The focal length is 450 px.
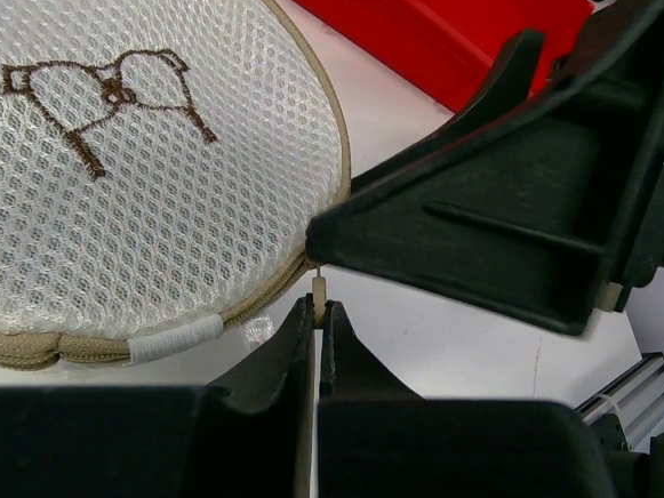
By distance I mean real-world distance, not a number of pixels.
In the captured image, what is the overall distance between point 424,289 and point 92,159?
0.328ft

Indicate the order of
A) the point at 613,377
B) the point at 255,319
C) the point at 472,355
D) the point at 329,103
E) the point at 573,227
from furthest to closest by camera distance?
the point at 613,377
the point at 472,355
the point at 255,319
the point at 329,103
the point at 573,227

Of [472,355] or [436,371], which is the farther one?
[472,355]

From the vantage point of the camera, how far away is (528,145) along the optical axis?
0.126 metres

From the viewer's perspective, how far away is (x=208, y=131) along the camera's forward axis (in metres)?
0.143

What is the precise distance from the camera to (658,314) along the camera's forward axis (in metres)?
0.611

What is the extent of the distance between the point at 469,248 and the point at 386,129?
0.318 meters

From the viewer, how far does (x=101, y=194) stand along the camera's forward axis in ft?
0.402

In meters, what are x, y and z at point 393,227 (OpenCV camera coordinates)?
(0.018, -0.006, 0.129)

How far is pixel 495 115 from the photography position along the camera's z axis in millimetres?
176

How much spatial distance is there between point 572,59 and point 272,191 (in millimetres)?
96

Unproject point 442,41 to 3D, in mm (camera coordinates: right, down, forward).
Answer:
(99, -185, 397)

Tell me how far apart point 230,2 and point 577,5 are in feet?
2.121

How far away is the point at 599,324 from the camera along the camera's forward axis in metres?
0.550

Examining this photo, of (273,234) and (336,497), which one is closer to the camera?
(336,497)

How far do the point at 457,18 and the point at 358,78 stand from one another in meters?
0.222

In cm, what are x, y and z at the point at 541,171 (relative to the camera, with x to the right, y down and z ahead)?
(6.0, -2.2, 12.6)

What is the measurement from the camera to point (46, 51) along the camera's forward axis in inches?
4.99

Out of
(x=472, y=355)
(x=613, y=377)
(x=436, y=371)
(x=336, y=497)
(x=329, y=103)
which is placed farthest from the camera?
(x=613, y=377)

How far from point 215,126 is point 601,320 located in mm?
575

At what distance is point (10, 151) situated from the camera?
117 mm

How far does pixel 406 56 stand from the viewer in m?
0.432

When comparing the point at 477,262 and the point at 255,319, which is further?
the point at 255,319
